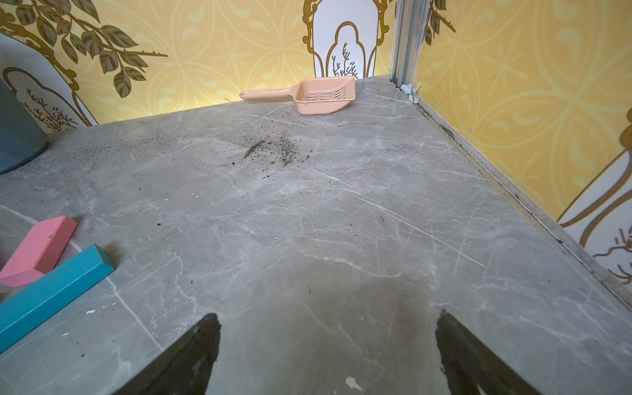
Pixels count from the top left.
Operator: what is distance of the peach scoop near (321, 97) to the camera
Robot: About 37.0 cm.
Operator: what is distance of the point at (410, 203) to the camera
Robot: About 22.6 cm.
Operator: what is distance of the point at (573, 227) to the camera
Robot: About 23.6 cm.
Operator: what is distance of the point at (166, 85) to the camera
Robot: About 41.3 cm.
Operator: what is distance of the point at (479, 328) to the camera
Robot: About 15.0 cm.
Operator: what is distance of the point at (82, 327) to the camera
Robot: About 17.1 cm.
